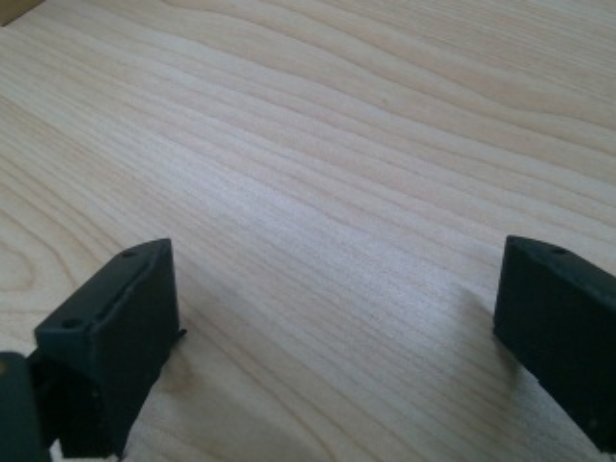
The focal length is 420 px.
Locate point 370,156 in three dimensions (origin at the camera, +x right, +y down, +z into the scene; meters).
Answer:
(0.019, -0.023, 0.128)

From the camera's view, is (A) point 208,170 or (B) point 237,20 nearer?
(A) point 208,170

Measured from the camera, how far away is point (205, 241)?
0.11 metres

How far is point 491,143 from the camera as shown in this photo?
13.1cm

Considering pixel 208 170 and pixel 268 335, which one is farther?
pixel 208 170

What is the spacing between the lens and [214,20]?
0.524ft

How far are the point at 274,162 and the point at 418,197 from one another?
0.143 feet

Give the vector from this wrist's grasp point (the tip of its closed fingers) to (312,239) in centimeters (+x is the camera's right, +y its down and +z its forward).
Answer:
(-0.5, -0.4, 0.1)

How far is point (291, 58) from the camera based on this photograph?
5.87 inches

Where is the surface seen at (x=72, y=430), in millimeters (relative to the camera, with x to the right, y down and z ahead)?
(-35, 29, 60)

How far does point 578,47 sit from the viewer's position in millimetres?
154

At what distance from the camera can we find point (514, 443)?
9.1cm

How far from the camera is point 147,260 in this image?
0.252 feet

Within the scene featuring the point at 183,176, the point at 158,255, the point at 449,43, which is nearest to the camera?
the point at 158,255

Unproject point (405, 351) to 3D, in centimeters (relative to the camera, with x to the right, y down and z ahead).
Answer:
(2.3, 2.9, 10.0)

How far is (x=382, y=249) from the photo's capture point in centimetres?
11.3

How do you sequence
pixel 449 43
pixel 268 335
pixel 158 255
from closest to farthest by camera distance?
1. pixel 158 255
2. pixel 268 335
3. pixel 449 43

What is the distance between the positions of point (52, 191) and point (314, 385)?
9.3 cm

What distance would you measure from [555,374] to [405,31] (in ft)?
0.43

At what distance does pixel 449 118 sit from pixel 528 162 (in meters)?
0.03

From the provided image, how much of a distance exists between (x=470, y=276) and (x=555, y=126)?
0.06m

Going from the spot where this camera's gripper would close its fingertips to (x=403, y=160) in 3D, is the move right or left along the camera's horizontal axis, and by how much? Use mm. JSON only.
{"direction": "right", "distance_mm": 22}

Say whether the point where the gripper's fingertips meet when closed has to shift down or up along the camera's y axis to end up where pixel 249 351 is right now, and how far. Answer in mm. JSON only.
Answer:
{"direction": "down", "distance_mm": 22}

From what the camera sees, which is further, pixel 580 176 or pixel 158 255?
pixel 580 176

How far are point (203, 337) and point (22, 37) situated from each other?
13.9 cm

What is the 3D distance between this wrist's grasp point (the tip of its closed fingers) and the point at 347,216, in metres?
0.01

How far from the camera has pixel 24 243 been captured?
11.2cm
